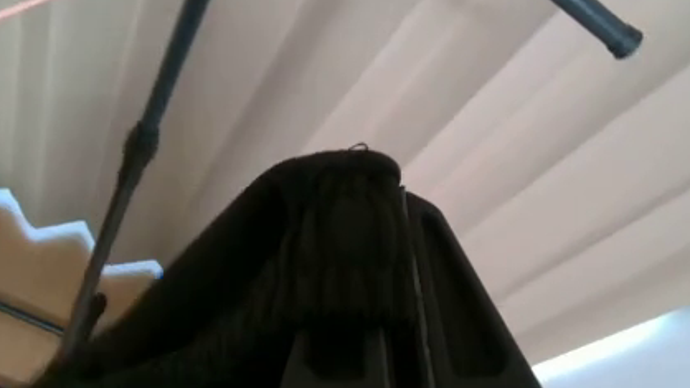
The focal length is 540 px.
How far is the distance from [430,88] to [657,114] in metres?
0.343

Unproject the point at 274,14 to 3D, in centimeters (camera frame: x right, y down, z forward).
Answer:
(-10.3, -26.6, 81.6)

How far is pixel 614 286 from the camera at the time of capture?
1130 millimetres

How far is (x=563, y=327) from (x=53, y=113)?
1195 mm

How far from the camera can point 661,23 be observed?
70.6cm

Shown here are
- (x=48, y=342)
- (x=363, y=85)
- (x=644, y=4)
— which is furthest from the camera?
(x=48, y=342)

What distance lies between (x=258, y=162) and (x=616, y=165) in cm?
63.6

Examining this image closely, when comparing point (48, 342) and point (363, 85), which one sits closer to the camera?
point (363, 85)

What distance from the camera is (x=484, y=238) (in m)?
1.102

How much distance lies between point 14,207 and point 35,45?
0.572 meters

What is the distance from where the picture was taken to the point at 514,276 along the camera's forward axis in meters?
1.174

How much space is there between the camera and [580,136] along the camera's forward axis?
0.864 meters

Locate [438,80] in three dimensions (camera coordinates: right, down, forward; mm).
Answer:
(144, -174, 837)

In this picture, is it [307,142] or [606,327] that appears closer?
[307,142]

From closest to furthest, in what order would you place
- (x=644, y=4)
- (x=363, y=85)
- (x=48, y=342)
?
(x=644, y=4)
(x=363, y=85)
(x=48, y=342)

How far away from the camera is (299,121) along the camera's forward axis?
952 mm

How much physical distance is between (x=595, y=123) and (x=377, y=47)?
1.182 ft

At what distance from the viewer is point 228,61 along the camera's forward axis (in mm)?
884

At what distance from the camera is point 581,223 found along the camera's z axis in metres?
1.016

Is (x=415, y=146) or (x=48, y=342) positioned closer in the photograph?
(x=415, y=146)

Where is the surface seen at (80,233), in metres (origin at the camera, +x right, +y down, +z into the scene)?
(-0.676, 0.101, 1.362)

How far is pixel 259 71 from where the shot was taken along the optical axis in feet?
2.944

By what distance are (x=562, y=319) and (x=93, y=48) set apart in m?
1.125
